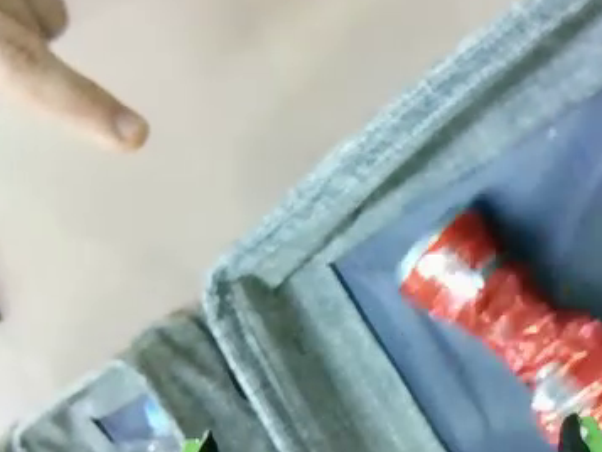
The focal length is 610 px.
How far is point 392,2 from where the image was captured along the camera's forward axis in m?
0.288

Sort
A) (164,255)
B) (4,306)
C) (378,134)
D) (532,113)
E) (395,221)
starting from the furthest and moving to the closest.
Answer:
(4,306), (164,255), (395,221), (532,113), (378,134)

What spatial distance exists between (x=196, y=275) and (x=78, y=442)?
0.280 meters

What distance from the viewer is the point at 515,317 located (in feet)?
0.855

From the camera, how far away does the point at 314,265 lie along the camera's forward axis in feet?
1.117

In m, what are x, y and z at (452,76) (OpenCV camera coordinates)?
(0.051, -0.052, 0.202)

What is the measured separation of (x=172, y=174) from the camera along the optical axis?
413 millimetres

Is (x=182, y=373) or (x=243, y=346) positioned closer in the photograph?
(x=243, y=346)

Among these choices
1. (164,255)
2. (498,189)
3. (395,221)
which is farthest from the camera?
(164,255)

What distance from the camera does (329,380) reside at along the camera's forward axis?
1.143ft

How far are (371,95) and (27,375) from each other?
0.554 meters

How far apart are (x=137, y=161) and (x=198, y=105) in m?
0.077

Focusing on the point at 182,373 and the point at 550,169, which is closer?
the point at 550,169

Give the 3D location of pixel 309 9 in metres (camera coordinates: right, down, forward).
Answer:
(0.003, -0.116, 0.316)

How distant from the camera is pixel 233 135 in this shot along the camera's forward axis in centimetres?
37.1

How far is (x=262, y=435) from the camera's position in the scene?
39.6 centimetres

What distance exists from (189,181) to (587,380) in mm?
273

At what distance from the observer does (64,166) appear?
19.27 inches

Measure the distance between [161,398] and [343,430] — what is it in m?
0.114

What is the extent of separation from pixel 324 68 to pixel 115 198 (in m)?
0.215

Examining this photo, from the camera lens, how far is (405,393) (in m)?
0.333

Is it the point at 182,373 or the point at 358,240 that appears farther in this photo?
the point at 182,373

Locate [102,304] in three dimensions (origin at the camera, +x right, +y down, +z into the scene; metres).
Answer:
(-0.173, 0.065, 0.512)
